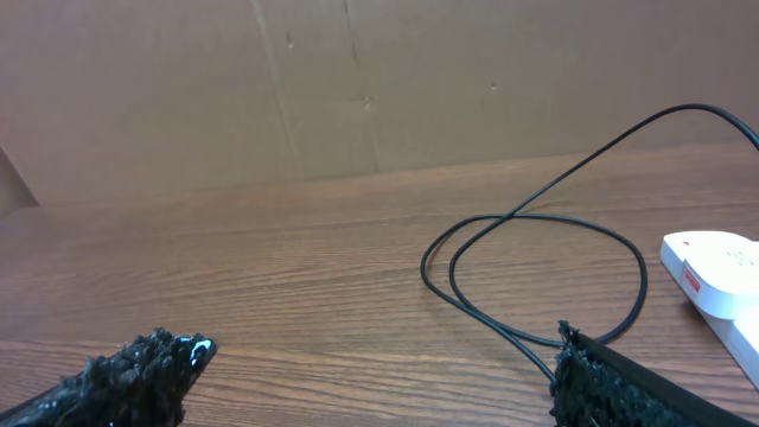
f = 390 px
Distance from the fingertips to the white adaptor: twenty-nine centimetres.
